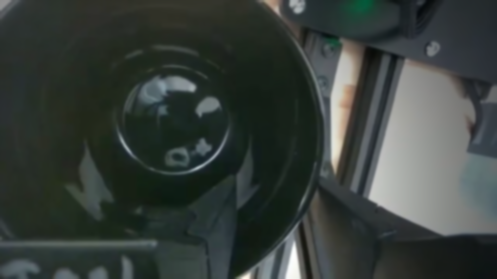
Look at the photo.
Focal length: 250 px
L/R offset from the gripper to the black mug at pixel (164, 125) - 0.060 metres left
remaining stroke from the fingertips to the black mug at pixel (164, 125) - 0.045 metres
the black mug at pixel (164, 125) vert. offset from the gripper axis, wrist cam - 0.013 metres up
